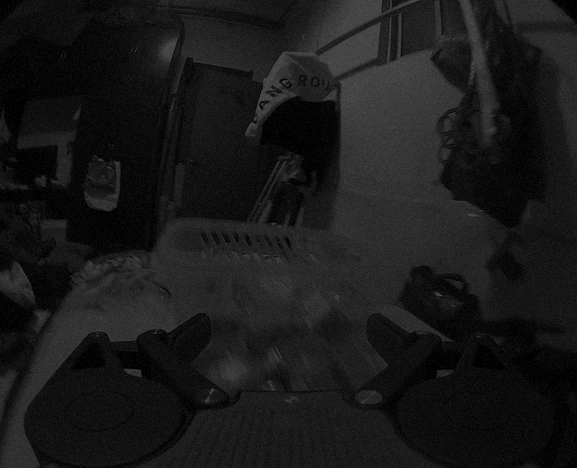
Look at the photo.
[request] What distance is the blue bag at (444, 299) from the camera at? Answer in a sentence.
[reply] The depth is 68.4 centimeters.
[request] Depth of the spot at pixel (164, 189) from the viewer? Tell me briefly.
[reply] 239.9 centimeters.
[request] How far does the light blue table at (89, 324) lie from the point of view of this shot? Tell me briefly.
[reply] Looks like 27.4 centimeters.
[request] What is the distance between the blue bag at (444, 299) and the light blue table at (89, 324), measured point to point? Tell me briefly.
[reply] About 82.6 centimeters apart.
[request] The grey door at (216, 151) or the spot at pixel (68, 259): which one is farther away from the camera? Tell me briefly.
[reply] the grey door at (216, 151)
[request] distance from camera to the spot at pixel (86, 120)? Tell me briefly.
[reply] About 164.0 centimeters from the camera.
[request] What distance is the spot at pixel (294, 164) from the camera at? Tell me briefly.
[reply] Maybe 152.6 centimeters.
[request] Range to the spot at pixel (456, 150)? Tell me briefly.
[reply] Approximately 52.2 centimeters.
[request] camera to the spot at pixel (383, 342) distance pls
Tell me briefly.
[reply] 11.6 centimeters or so.
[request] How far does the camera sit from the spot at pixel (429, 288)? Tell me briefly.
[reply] 73.5 centimeters from the camera.
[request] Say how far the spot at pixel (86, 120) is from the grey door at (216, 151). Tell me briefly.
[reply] About 137.9 centimeters.
